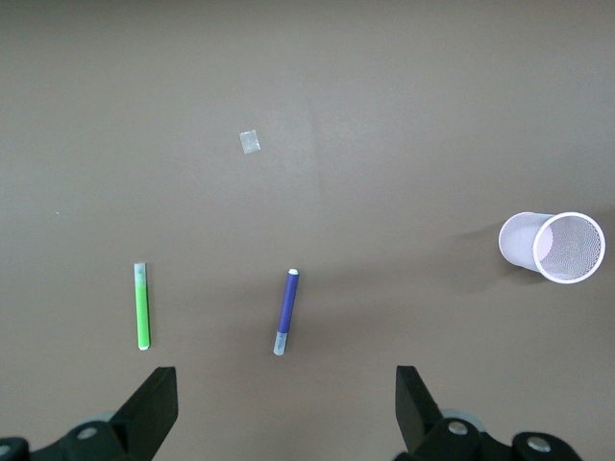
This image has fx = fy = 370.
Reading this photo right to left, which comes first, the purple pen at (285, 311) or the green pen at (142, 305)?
The purple pen
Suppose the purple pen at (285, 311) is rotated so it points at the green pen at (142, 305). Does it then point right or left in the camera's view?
Left
